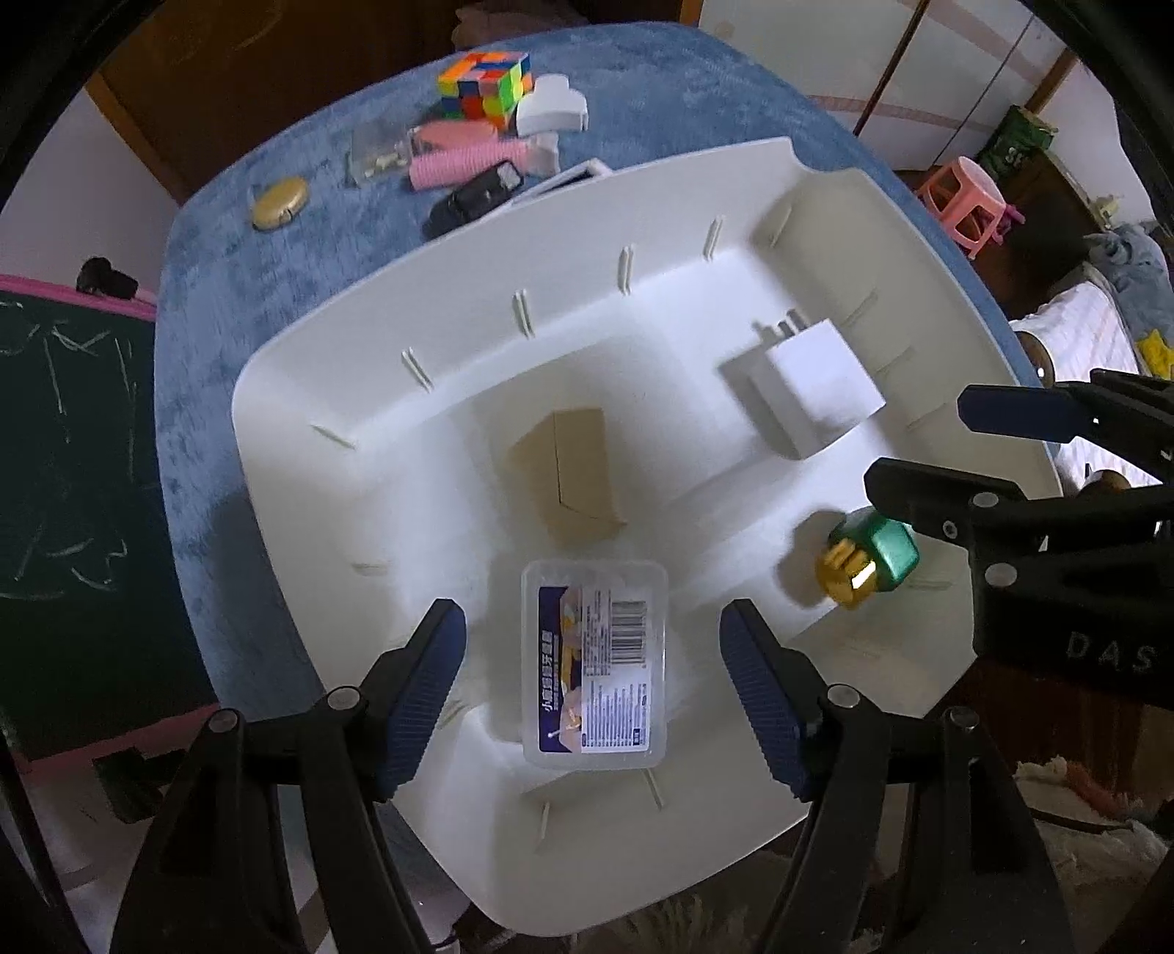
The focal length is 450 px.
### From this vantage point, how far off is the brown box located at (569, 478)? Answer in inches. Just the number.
7.4

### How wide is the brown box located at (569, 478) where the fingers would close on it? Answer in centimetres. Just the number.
3.3

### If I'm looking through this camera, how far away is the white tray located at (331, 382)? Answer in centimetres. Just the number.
17.2

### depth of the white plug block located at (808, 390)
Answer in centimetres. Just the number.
19.2

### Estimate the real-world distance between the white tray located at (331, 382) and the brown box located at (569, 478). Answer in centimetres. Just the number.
11.5

